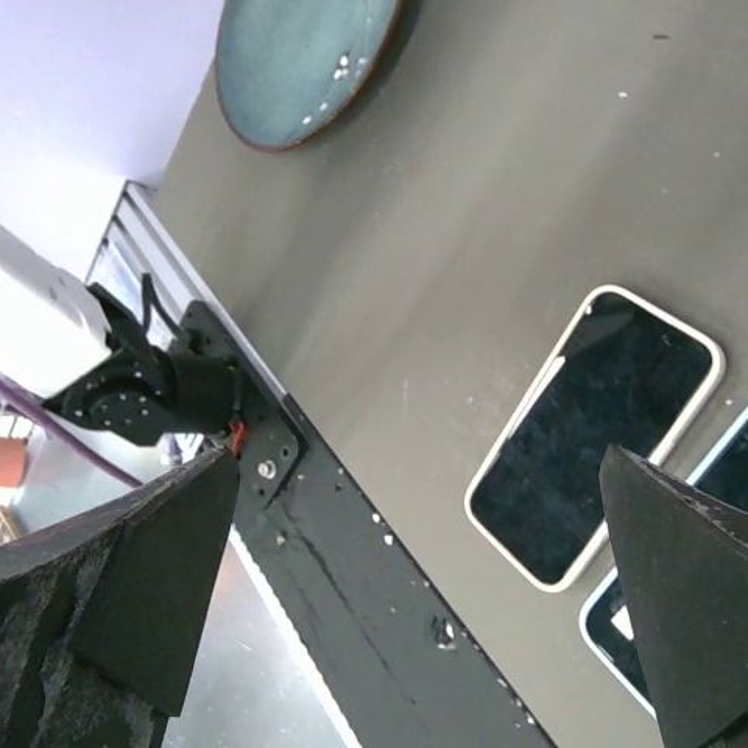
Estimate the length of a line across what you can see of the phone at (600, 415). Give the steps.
Real size: about 15.2 cm
Edge pixels: (506, 558), (669, 313)
Apparent size = sqrt((669 - 506)^2 + (558 - 313)^2) = 294 px
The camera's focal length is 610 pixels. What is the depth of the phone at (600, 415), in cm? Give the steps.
Depth = focal length * real size / apparent size = 610 * 15.2 / 294 = 31.5 cm
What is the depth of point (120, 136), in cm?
61.3
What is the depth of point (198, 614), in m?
0.125
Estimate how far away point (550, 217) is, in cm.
34.1
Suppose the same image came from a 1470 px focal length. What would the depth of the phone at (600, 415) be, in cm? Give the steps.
Depth = focal length * real size / apparent size = 1470 * 15.2 / 294 = 76.0 cm
